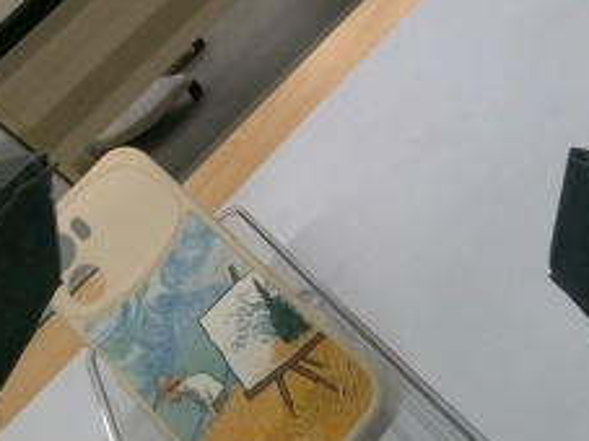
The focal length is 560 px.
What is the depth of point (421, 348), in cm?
24.8
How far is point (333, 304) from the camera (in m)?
0.291
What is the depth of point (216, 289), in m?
0.249
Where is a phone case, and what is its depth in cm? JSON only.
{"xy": [229, 361], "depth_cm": 23.9}
